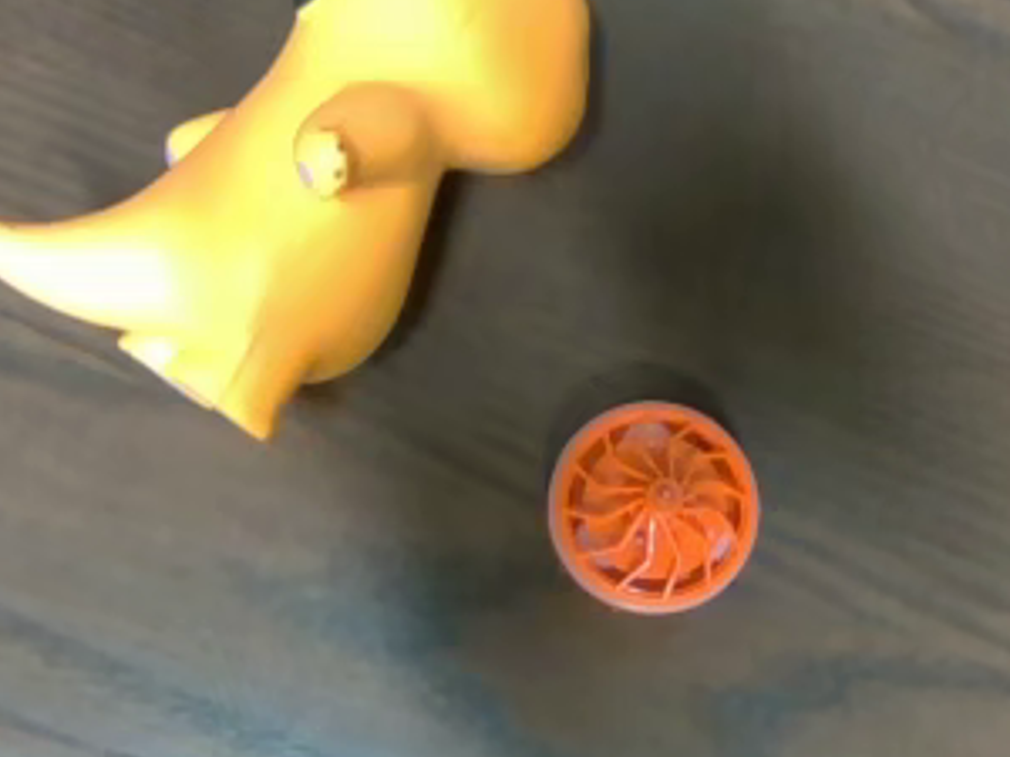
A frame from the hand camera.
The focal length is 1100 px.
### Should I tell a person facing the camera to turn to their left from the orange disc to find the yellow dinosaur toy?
No

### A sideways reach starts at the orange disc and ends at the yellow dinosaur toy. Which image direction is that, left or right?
Left

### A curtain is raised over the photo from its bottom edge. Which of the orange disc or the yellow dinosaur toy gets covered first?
The orange disc

